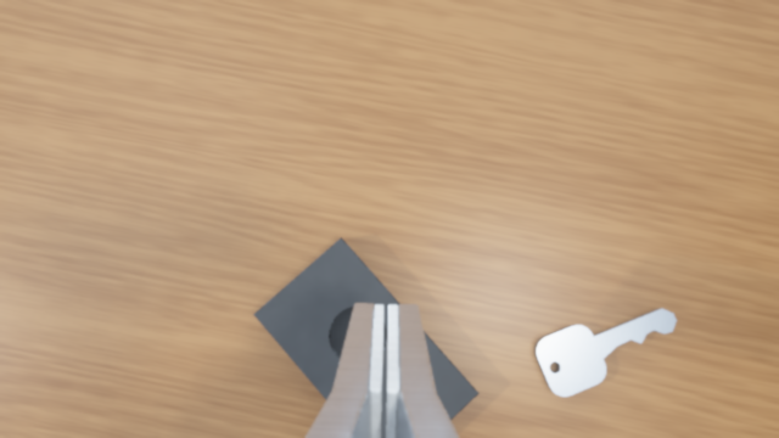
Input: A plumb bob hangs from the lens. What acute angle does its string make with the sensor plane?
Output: ~83 degrees
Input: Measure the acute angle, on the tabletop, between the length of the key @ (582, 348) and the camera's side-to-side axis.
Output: ~21 degrees
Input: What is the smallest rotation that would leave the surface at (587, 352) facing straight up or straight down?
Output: ~0 degrees
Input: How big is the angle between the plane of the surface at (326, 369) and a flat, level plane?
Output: ~0 degrees
